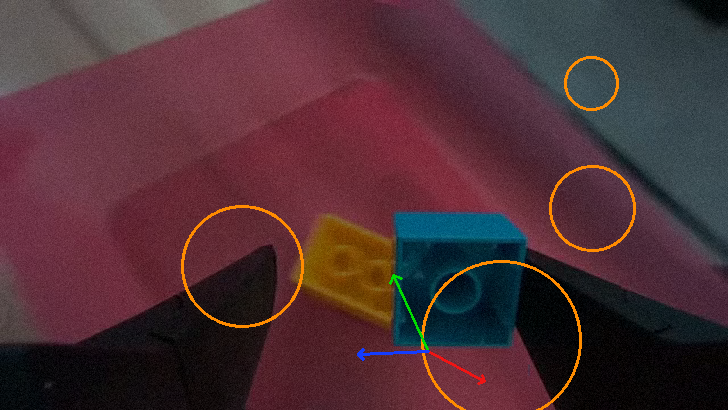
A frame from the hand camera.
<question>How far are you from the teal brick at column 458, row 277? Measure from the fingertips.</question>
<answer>2.0 centimeters</answer>
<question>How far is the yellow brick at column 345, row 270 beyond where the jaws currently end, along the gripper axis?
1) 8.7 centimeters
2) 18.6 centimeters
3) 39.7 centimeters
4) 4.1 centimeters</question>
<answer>4</answer>
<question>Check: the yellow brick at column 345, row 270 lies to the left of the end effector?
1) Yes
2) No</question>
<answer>1</answer>
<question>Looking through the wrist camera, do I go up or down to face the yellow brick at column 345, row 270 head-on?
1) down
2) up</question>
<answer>1</answer>
